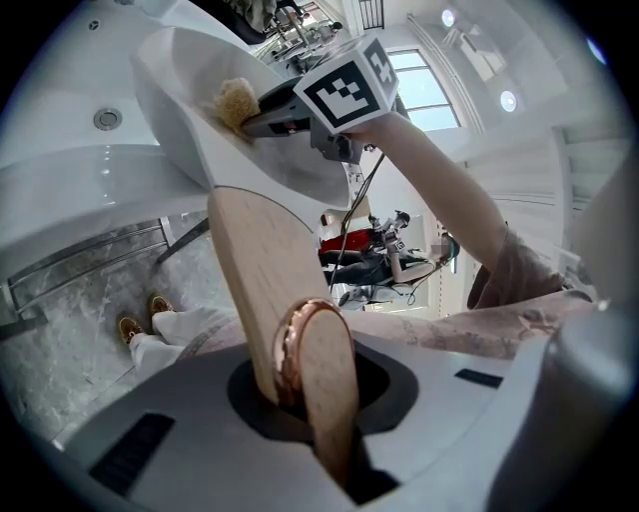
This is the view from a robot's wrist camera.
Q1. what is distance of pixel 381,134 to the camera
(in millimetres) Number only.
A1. 141

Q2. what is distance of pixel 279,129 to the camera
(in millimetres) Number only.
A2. 156

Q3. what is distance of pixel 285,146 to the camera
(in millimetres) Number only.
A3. 242

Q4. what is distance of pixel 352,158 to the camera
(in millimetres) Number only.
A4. 197

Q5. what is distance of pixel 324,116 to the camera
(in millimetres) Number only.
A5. 115

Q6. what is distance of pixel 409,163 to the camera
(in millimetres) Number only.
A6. 152

